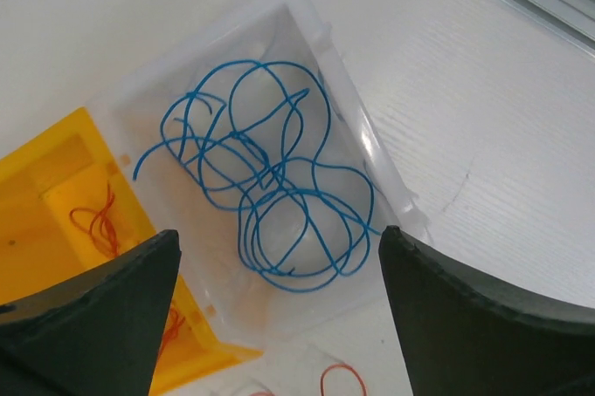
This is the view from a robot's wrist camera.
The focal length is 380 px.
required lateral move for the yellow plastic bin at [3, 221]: left
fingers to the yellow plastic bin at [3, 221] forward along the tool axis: 2 inches
